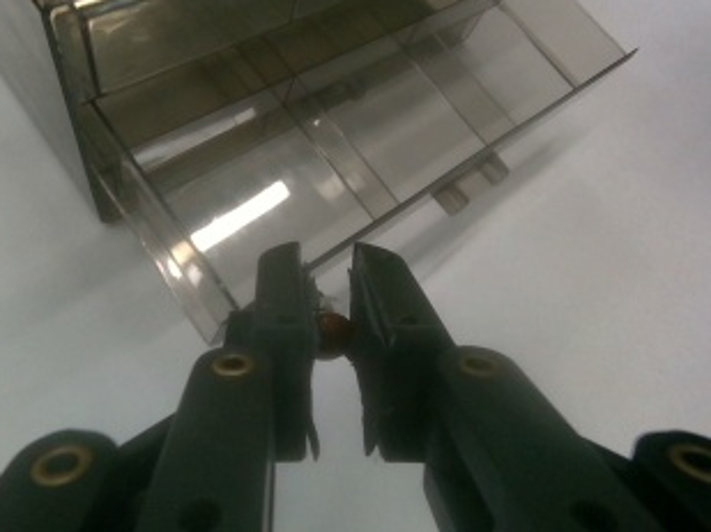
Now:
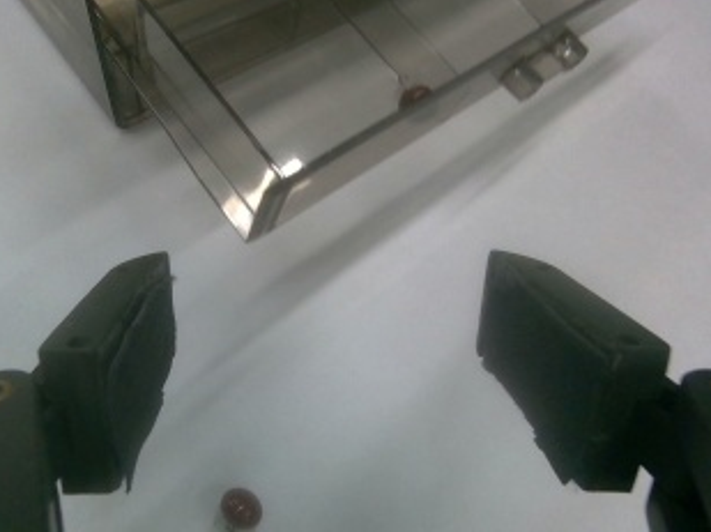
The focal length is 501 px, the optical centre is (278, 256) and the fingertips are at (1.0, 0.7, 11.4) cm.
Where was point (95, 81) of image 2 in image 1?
[82, 181]
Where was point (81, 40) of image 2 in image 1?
[70, 152]
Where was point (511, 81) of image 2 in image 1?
[443, 199]
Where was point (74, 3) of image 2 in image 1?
[65, 130]
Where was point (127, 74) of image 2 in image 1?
[109, 191]
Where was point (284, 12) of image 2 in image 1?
[248, 124]
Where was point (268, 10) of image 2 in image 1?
[235, 127]
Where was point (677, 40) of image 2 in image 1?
[605, 132]
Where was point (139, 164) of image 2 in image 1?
[120, 255]
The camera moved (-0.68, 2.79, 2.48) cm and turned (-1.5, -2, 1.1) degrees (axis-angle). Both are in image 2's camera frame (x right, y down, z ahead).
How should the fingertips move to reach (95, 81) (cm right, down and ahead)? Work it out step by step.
In image 1: (82, 181)
Lens distortion: small
Corrected for the turn = (82, 181) rotated by (1.5, 2, -1.1) degrees = (100, 172)
Shift in y = 172 - 81 = 91 px
Pixels from centre = 172 - 256 = -84 px
Depth = (focal length · move down - pixels from centre · move ahead) / shift = (501 · 2.79 - (-84) · 2.48) / 91 = (1397.79 - (-208.32)) / 91 = 1606.11 / 91 = 17.6 cm
Right of the camera = (x - centre x) · depth / focal length = (95 - 278) · 17.6 / 501 = -6.4 cm
Down from the camera = (y - centre y) · depth / focal length = (81 - 256) · 17.6 / 501 = -6.1 cm
Offset = (right, down, depth) - fingertips = (-6.4, -6.1, 17.6) - (1.0, 0.7, 11.4) = (-7.4, -6.8, 6.2) cm
Between the fingers? no
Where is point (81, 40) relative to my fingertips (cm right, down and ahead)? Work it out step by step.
In image 1: (70, 152)
Lens distortion: small
Corrected for the turn = (70, 152) rotated by (1.5, 2, -1.1) degrees = (87, 144)
Shift in y = 144 - 40 = 104 px
Pixels from centre = 144 - 256 = -112 px
Depth = (focal length · move down - pixels from centre · move ahead) / shift = (501 · 2.79 - (-112) · 2.48) / 104 = (1397.79 - (-277.76)) / 104 = 1675.55 / 104 = 16.1 cm
Right of the camera = (x - centre x) · depth / focal length = (81 - 278) · 16.1 / 501 = -6.3 cm
Down from the camera = (y - centre y) · depth / focal length = (40 - 256) · 16.1 / 501 = -6.9 cm
Offset = (right, down, depth) - fingertips = (-6.3, -6.9, 16.1) - (1.0, 0.7, 11.4) = (-7.3, -7.6, 4.7) cm
Between the fingers? no
